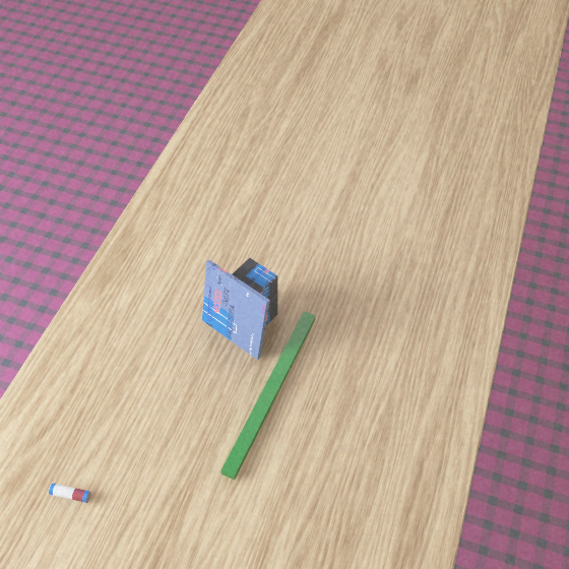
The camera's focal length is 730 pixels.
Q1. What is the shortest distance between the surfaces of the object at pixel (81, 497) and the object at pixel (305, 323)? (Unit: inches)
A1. 6.4

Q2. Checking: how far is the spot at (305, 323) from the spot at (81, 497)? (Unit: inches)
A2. 15.0

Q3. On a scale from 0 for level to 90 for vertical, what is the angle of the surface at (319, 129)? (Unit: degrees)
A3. 0

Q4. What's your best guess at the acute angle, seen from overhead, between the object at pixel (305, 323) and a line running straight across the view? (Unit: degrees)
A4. 66

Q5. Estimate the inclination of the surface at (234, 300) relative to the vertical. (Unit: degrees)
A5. 11

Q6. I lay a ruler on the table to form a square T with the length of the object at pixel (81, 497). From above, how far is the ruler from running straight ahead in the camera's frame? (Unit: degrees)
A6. 12

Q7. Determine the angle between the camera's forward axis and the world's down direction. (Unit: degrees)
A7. 37

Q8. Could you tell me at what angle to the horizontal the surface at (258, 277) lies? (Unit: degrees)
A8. 0

